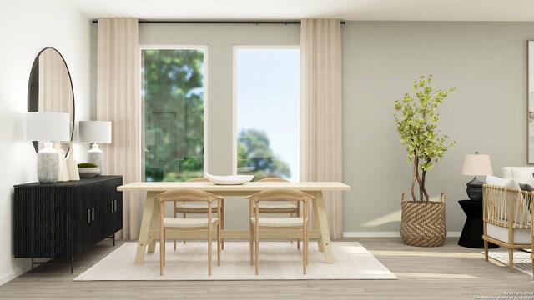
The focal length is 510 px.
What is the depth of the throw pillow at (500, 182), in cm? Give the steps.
Opposite edges: (485, 179), (519, 184)
Physical size ≈ 33.8 cm
Size in pixels = sqrt((519 - 485)^2 + (184 - 179)^2) = 34 px
Depth = focal length * physical size / size in pixels = 510 * 33.8 / 34 = 507.0 cm
